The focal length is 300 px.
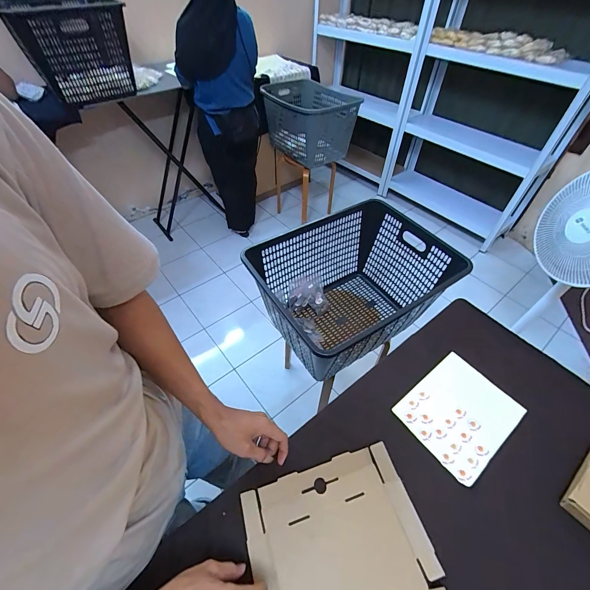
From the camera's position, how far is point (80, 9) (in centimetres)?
133.6

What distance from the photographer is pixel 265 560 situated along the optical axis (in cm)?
43.4

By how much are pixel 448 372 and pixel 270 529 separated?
44.3cm

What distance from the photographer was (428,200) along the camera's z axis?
230.6 centimetres

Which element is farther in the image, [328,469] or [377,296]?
[377,296]

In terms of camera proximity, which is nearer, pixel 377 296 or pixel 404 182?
pixel 377 296

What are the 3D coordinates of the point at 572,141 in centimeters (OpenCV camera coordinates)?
(159.2, -88.3, 171.6)

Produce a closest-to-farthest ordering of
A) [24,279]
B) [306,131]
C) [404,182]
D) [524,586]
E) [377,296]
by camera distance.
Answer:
1. [24,279]
2. [524,586]
3. [377,296]
4. [306,131]
5. [404,182]

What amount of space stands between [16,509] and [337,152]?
224.6 centimetres

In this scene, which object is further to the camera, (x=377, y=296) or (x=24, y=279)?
(x=377, y=296)

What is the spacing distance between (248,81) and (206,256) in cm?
105.0

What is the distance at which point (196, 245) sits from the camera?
7.202 feet

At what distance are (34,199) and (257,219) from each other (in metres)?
2.218

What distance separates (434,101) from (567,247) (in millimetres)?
1720

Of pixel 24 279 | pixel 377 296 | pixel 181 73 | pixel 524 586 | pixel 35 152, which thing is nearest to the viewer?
pixel 24 279

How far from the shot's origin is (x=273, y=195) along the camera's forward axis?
95.19 inches

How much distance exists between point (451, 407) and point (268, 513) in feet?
1.263

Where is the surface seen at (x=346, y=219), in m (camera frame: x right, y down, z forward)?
(0.183, -0.268, 1.058)

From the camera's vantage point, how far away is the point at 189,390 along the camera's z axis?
0.450 m

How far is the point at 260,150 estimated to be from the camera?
6.689 feet

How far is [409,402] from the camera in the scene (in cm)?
58.3

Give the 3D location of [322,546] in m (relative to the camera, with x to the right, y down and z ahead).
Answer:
(0.041, 0.379, 0.450)

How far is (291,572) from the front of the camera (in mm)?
427
